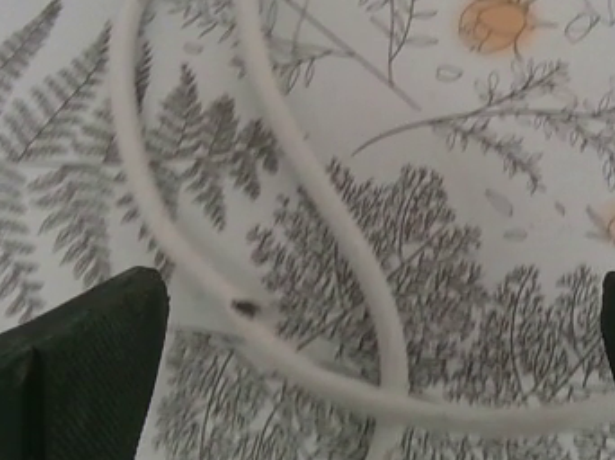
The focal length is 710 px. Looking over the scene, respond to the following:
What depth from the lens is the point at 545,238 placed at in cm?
18.4

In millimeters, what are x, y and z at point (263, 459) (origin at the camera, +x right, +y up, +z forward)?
(-11, -58, 182)

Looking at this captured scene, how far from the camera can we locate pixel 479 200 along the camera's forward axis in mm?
187

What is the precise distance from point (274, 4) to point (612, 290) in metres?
0.122

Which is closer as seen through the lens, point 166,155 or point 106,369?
point 106,369

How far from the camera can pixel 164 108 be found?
19.9 centimetres

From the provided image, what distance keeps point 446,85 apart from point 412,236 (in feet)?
0.144

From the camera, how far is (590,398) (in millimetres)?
177

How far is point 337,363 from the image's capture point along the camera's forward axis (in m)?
0.184

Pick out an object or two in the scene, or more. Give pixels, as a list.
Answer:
- looped white cable (389,390)

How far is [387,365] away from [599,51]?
106mm

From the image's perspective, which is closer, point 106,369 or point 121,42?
point 106,369

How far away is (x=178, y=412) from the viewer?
18.6 centimetres

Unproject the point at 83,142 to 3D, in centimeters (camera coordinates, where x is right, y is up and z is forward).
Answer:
(-6.1, 2.4, 19.9)

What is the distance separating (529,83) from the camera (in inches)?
7.53

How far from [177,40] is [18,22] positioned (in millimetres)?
46

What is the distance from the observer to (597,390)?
17.7cm

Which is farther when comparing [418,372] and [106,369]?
[418,372]
